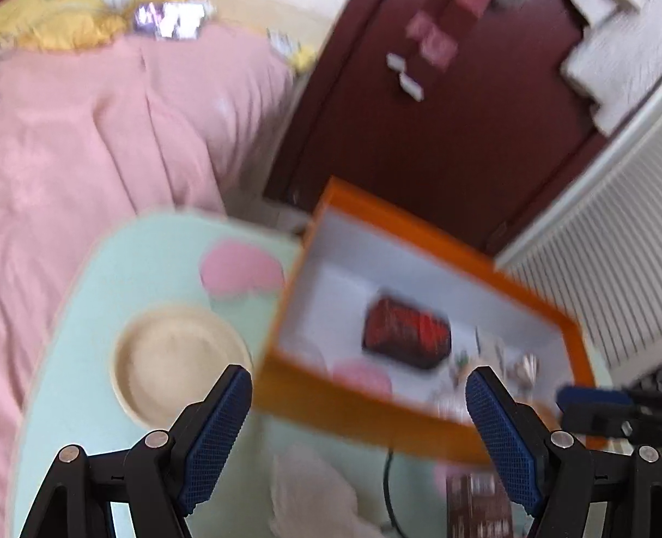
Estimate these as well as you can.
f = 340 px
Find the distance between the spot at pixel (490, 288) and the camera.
Roughly 239 mm
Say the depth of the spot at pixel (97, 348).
Roughly 148 mm
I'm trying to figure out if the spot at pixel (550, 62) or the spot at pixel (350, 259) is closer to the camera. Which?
The spot at pixel (350, 259)
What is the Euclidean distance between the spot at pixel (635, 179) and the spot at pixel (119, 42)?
Roughly 1268 mm
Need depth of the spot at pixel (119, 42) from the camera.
Roughly 451 mm
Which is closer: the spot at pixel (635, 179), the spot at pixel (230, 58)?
The spot at pixel (230, 58)
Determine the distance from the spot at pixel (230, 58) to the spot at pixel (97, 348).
Roughly 555 mm
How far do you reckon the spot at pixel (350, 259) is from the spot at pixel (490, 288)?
Roughly 111 mm
